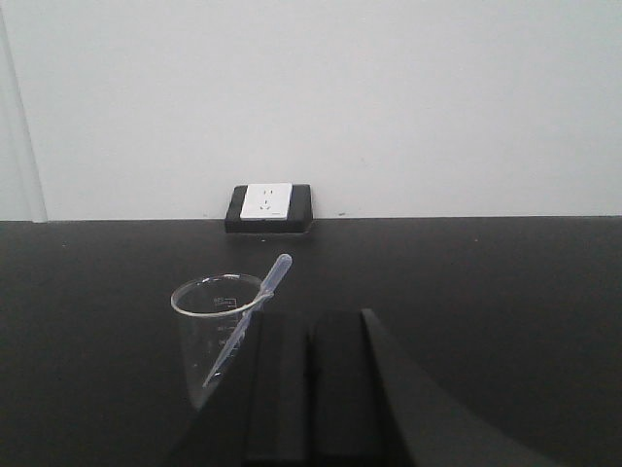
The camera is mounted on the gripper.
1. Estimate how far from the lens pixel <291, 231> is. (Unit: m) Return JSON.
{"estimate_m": 0.828}
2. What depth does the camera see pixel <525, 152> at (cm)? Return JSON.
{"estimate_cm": 81.7}
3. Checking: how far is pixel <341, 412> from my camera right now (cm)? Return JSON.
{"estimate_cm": 8.2}
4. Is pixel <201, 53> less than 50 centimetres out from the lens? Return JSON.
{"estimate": false}
